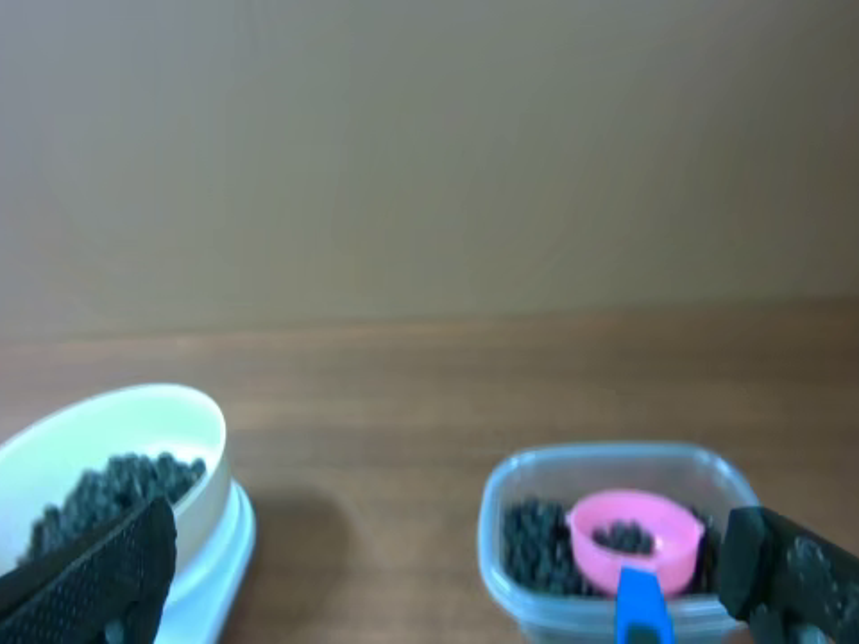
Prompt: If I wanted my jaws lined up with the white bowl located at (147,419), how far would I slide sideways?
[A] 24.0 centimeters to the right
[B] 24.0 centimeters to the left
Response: B

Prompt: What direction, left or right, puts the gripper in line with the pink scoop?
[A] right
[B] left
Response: A

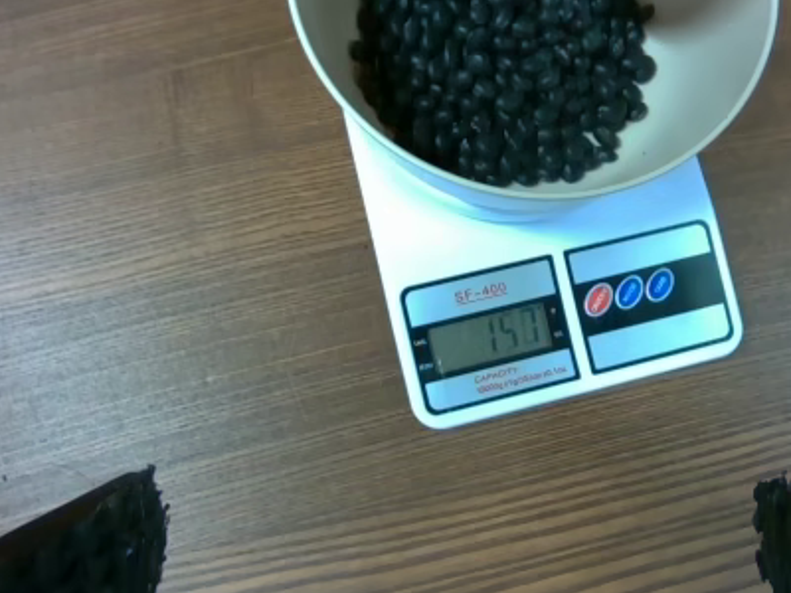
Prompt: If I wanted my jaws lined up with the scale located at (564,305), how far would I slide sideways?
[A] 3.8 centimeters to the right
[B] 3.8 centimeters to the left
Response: A

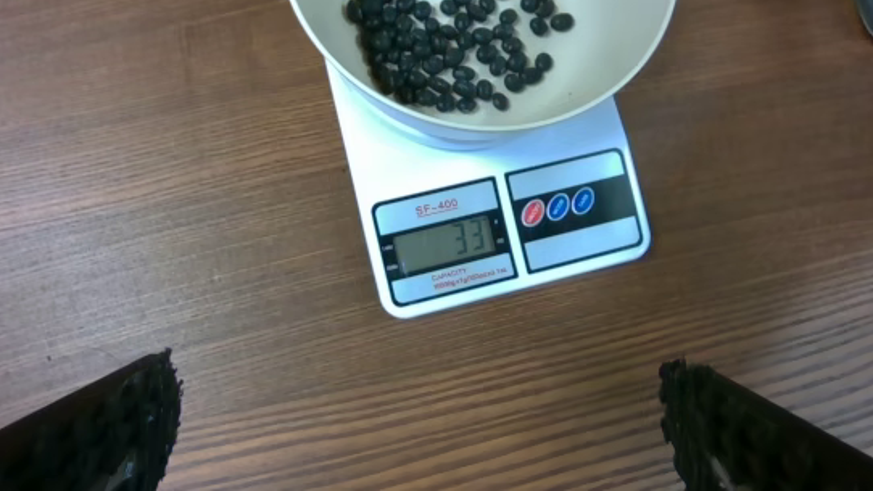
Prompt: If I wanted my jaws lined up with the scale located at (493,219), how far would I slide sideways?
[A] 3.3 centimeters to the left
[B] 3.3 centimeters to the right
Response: B

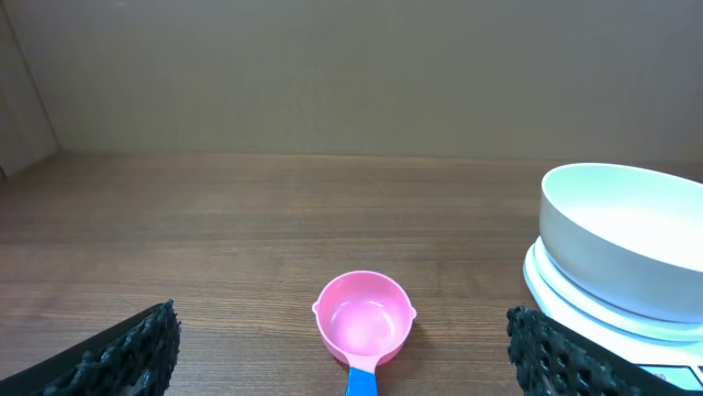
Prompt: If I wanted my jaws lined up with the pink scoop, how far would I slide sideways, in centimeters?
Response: 1.2 centimeters to the right

